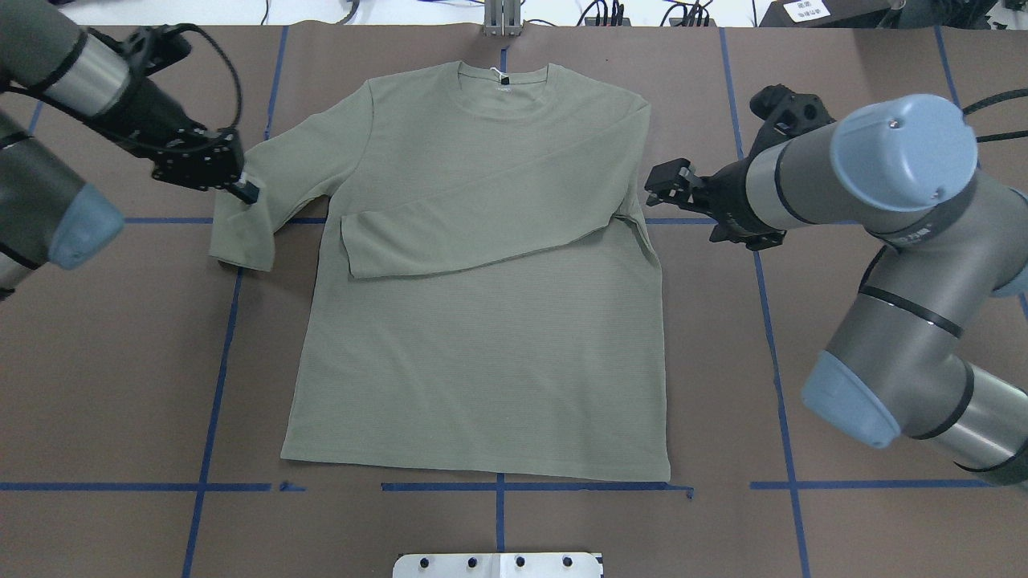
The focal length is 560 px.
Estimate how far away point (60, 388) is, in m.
0.793
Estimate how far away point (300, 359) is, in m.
0.812
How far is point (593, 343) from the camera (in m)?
0.826
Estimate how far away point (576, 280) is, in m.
0.860
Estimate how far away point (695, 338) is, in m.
0.832
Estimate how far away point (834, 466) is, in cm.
76.9
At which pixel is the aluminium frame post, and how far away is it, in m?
(502, 18), 0.991 m
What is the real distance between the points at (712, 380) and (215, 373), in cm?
71.6
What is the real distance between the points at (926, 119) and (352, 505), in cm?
73.1
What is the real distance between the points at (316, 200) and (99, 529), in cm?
53.5
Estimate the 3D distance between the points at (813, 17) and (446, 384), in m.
0.991
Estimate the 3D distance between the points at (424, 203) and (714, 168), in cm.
48.4
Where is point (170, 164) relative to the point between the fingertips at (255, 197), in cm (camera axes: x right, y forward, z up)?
-5.3, -8.5, 2.1
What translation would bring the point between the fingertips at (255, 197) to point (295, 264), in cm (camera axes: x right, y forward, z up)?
-1.7, 17.1, -7.6
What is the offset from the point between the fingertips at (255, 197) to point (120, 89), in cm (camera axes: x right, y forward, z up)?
-4.6, -17.2, 7.2
